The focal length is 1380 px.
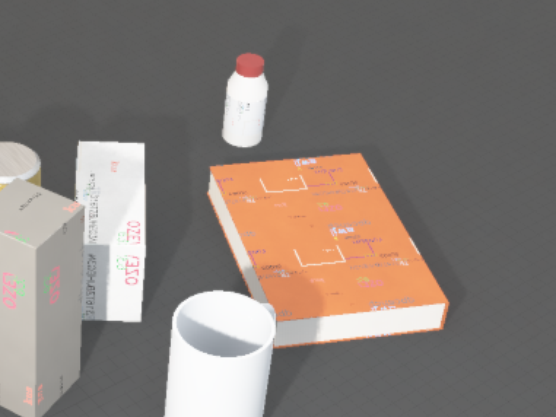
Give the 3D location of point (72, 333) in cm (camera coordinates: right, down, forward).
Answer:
(-17.7, 10.8, 118.4)

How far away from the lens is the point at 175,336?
112.7 cm

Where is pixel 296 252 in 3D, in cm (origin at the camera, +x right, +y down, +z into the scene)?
(1.8, 4.3, 135.7)

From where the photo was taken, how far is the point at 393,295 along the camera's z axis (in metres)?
1.32

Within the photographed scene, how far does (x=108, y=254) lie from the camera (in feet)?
4.10

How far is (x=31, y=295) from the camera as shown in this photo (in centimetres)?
109.7

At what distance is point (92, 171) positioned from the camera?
4.364 ft

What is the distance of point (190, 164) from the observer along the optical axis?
1.52 meters

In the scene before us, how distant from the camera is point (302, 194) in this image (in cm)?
143.6

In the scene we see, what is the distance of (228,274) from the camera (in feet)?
4.50

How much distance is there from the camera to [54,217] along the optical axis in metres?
1.10

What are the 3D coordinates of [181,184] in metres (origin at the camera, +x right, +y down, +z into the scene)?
(-0.103, -0.026, 1.486)
